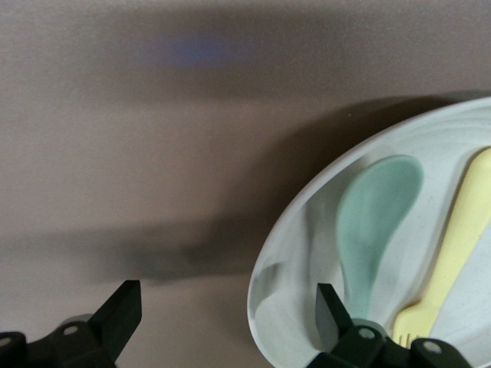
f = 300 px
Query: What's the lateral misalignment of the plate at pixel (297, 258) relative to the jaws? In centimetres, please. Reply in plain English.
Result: To be in line with the plate at pixel (297, 258), the fingertips should slide 4 centimetres to the right.
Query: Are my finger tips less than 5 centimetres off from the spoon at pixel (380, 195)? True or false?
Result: false
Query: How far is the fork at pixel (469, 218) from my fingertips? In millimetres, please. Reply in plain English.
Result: From the fingertips, the distance to the fork at pixel (469, 218) comes to 135 millimetres.
